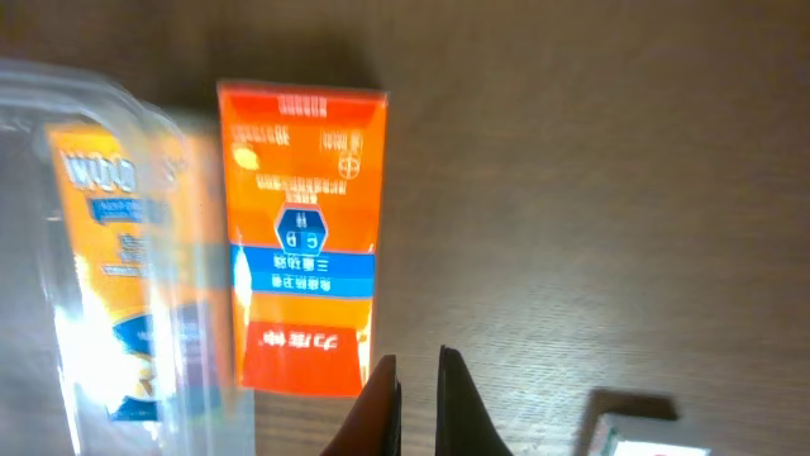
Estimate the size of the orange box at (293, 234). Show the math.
Actual size ≈ 14.6 cm
Opposite edges: (284, 392), (303, 87)
Size in pixels = sqrt((303 - 284)^2 + (392 - 87)^2) = 306 px
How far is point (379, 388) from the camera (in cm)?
7.5
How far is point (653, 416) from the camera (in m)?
0.253
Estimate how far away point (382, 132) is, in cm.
17.1
